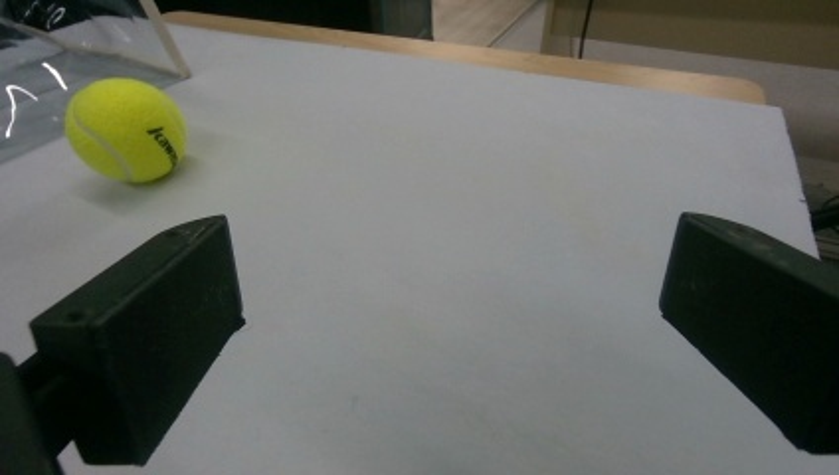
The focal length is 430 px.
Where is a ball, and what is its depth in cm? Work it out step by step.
Position in the image: (127, 129)
Endpoints: (125, 78), (125, 181)
Apparent span = 181 - 78 = 103 px
Physical span ~ 6.5 cm
Depth = focal length * physical span / apparent span = 430 * 6.5 / 103 = 27.1 cm
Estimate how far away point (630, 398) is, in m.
0.17
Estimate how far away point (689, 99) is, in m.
0.34
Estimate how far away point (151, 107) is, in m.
0.27
